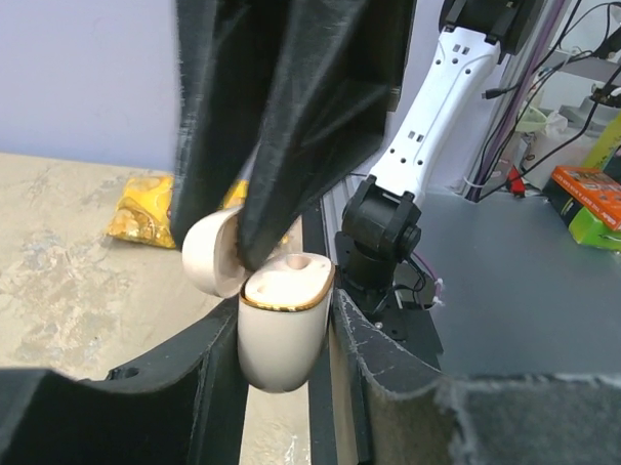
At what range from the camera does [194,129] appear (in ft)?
0.385

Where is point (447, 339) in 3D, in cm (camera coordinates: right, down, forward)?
(16.8, 13.2, 48.9)

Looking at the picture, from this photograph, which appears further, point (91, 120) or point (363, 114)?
point (91, 120)

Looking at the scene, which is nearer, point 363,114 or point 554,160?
point 363,114

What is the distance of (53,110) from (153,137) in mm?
167

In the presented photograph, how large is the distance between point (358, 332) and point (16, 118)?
0.813m

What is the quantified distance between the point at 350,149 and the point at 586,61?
724 millimetres

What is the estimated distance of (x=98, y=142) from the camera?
71.6cm

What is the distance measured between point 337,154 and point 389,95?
2.8cm

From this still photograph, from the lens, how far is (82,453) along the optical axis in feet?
0.125

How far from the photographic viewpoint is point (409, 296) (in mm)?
531

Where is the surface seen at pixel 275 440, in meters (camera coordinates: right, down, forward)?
(-0.033, 0.193, 0.368)

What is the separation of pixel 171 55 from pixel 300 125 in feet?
2.027

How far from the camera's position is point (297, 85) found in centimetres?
10.5

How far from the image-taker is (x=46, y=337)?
413 millimetres

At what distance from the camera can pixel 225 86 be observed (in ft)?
0.403

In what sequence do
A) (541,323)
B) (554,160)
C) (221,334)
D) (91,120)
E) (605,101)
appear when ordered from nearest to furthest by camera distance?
1. (221,334)
2. (541,323)
3. (91,120)
4. (605,101)
5. (554,160)

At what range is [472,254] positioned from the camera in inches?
25.08

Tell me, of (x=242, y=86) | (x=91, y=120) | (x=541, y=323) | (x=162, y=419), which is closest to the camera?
(x=162, y=419)

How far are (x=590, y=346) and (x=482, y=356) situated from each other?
167 millimetres

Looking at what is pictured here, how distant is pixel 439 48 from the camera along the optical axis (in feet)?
1.424

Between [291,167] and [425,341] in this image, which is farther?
[425,341]

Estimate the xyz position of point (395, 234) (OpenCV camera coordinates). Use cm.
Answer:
(9.1, 0.2, 43.0)
